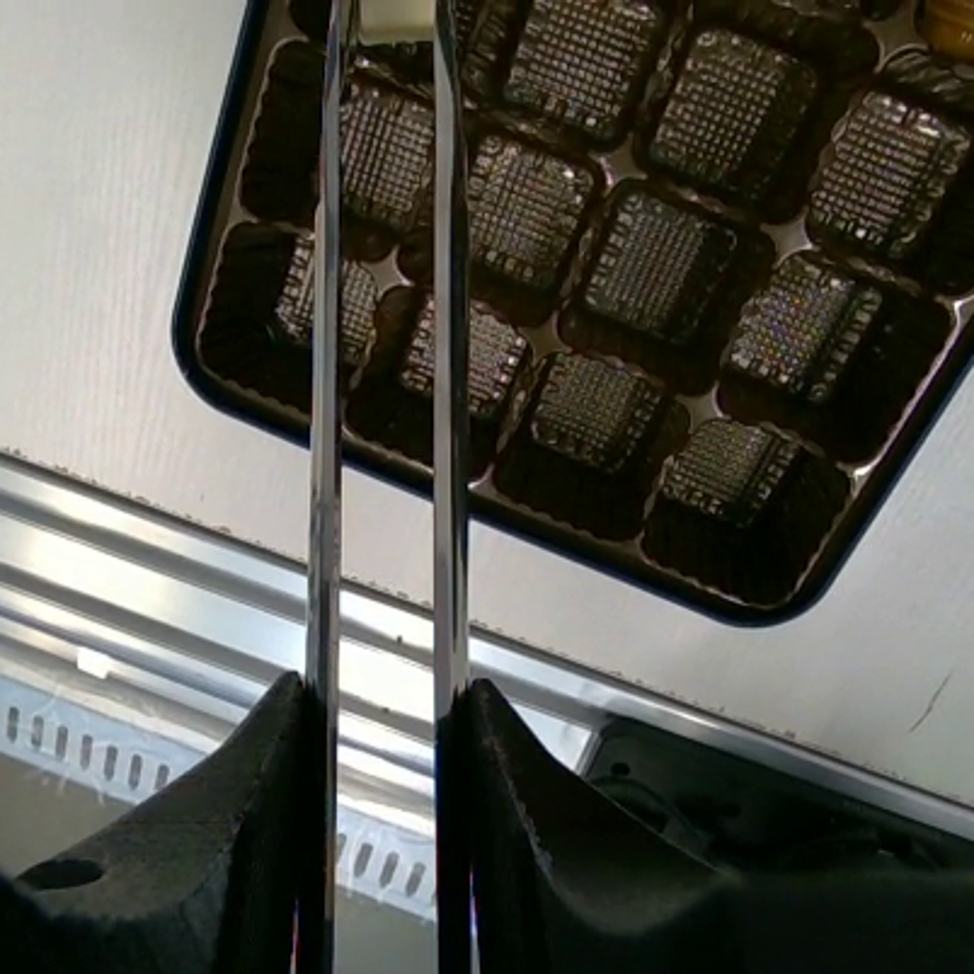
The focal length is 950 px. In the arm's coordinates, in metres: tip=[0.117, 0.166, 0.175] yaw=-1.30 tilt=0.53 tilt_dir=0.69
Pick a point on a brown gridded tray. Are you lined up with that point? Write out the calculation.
Brown gridded tray: at (851, 216)
Going straight down, the gripper lands at: (494, 492)
Gap right in the picture ≈ 0.085 m
Gap up in the picture ≈ 0.069 m
Picture right, in the arm's axes = (cos(yaw), sin(yaw)) = (cos(-1.30), sin(-1.30)) = (0.267, -0.964)
Picture up, in the arm's axes = (-sin(yaw), cos(yaw)) = (0.964, 0.267)
Move = gap right × picture right + gap up × picture up = 0.085 × (0.267, -0.964) + 0.069 × (0.964, 0.267) = (0.089, -0.064) m
Goal = tip + move = (0.117, 0.166) + (0.089, -0.064) = (0.206, 0.102) m
Distance to move = √(0.089² + (-0.064)²) = 0.110 m
Lined up (within 0.02 m)? 0.110 ≥ 0.02, so no
